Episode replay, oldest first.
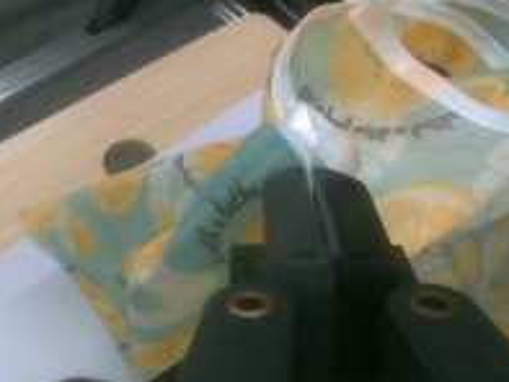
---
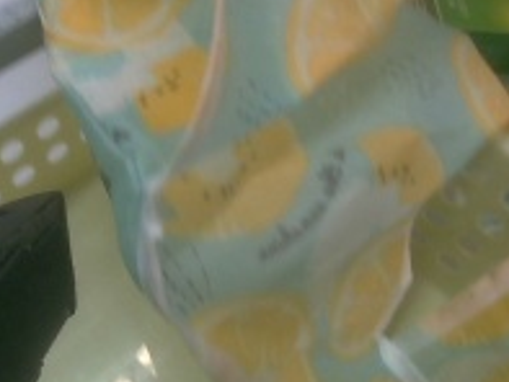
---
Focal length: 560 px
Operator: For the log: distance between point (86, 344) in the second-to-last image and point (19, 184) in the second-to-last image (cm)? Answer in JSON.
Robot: {"answer_cm": 15.9}
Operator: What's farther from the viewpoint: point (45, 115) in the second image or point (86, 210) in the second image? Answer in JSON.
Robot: {"answer": "point (86, 210) in the second image"}
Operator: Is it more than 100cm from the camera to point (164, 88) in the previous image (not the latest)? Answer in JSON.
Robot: {"answer": false}
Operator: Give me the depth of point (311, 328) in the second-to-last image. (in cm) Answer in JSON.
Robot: {"answer_cm": 7.9}
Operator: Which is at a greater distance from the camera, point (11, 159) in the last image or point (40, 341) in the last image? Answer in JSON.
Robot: {"answer": "point (11, 159) in the last image"}
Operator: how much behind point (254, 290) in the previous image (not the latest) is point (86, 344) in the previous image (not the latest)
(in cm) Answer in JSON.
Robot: {"answer_cm": 32.1}
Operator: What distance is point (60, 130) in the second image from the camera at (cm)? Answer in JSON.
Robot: {"answer_cm": 20.6}
